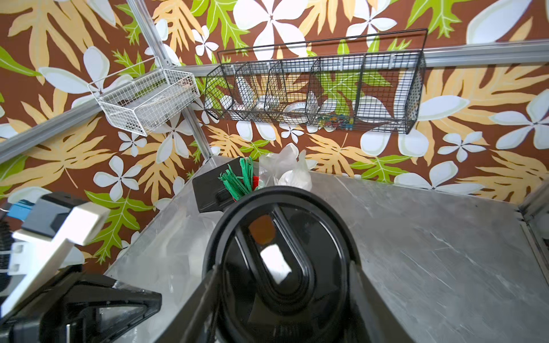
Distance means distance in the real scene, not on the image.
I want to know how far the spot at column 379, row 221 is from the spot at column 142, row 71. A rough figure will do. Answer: 93 centimetres
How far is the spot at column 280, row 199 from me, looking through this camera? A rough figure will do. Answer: 11 centimetres
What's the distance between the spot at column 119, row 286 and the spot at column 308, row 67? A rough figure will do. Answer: 56 centimetres
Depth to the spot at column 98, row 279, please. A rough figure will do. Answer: 20 centimetres
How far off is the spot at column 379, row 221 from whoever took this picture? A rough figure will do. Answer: 59 centimetres
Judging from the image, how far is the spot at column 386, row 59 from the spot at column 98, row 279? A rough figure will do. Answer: 62 centimetres
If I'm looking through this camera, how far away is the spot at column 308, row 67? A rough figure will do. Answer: 53 centimetres
